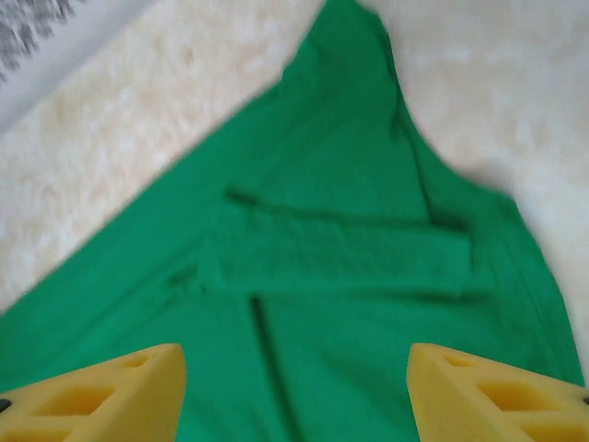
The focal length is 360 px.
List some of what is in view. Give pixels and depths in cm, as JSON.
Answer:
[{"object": "t-shirt", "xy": [340, 295], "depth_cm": 23.6}]

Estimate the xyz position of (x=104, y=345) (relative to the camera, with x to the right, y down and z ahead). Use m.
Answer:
(-0.173, 0.110, 0.327)

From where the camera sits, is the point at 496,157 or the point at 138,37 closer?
the point at 496,157

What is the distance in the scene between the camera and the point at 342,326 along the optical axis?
9.18 inches

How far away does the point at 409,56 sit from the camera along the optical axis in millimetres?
239

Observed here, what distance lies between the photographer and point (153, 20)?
352 mm

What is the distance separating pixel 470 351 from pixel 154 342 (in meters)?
0.24

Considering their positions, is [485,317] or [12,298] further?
[12,298]

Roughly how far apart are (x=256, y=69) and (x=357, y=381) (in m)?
0.24

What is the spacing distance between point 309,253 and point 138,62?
26.8 cm

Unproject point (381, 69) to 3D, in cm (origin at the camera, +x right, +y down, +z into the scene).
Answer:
(5.8, -10.4, 24.1)

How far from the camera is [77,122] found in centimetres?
38.9

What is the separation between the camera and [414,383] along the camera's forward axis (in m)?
0.09

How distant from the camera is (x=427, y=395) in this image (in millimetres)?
82

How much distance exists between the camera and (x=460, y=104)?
222 mm

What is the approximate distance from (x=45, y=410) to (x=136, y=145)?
321 mm

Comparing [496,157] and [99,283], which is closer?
[496,157]

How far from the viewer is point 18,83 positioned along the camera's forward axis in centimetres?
40.3
